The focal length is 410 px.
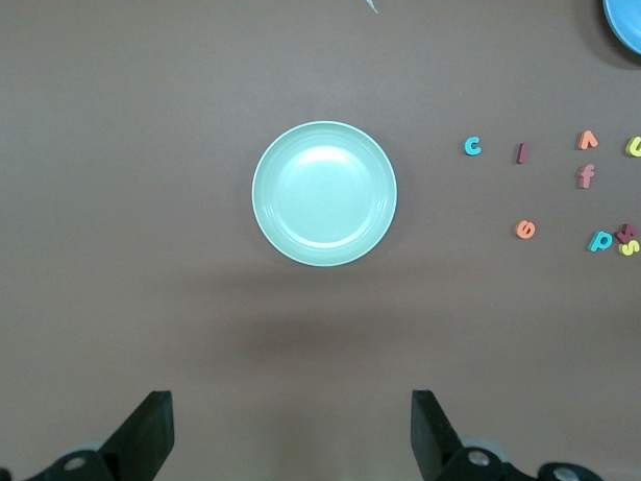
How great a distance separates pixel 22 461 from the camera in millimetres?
637

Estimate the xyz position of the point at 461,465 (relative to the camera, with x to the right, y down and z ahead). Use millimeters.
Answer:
(36, 57, 101)

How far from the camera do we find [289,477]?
25.50 inches

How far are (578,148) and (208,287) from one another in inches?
22.38

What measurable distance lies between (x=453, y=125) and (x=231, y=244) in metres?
0.36

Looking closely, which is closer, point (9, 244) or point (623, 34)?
point (623, 34)

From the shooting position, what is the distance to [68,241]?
0.58 meters

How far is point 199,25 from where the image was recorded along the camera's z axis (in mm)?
539

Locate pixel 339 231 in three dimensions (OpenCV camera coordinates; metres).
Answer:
(0.027, -0.013, 0.577)

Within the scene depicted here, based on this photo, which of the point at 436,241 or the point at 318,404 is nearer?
the point at 436,241

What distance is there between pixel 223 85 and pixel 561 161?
0.49 m

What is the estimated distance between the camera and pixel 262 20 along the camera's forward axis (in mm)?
539

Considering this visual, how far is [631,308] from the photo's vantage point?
610mm

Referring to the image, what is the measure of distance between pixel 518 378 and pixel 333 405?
11.55 inches

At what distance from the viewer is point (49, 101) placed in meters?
0.55

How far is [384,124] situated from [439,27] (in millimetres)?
145

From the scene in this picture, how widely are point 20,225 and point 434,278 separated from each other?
0.61m

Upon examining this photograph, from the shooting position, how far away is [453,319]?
609 millimetres

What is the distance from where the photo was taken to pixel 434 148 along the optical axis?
569 millimetres

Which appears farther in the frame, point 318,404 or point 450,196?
point 318,404

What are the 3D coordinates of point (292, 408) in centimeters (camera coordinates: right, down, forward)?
(-4.4, 26.4, 62.8)
